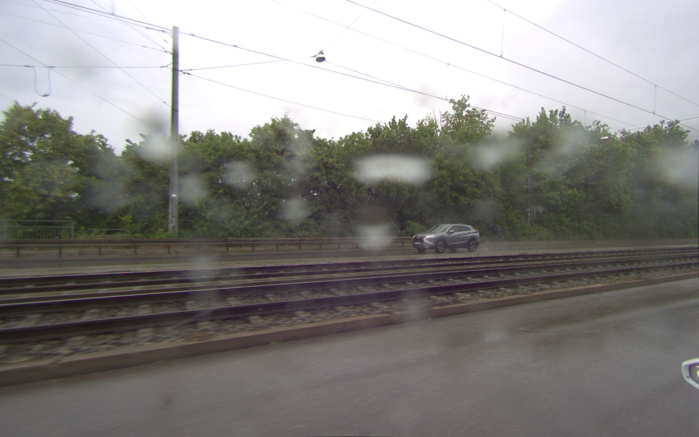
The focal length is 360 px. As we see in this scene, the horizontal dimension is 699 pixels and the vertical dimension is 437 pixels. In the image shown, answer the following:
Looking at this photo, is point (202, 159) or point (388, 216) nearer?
point (202, 159)

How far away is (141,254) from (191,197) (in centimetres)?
537

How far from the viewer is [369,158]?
29108mm

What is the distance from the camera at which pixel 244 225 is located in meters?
22.0

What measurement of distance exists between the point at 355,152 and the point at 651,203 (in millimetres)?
52762

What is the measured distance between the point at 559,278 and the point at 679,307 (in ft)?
8.72

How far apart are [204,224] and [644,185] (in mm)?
59931

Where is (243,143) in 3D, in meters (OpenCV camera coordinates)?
(-7.37, -5.05, 24.32)

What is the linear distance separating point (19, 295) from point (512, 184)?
39.6 meters

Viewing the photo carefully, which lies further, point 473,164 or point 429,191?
point 473,164

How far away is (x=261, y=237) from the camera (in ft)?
75.0

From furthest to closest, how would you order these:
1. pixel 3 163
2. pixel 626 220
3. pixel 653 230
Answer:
pixel 653 230 > pixel 626 220 > pixel 3 163

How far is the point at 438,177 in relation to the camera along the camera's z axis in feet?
102

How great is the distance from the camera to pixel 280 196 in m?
24.0

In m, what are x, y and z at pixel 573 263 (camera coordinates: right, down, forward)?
(7.61, 1.41, 12.33)

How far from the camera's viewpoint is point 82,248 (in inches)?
702

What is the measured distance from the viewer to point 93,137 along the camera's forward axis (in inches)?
840

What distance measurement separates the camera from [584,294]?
7678 mm

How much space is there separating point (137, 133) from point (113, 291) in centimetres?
2358

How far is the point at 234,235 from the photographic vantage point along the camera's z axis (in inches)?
860

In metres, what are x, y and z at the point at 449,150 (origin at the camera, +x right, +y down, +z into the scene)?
(9.87, -6.88, 36.31)

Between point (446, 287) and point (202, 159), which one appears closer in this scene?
point (446, 287)

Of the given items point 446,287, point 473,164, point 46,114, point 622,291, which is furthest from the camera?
point 473,164
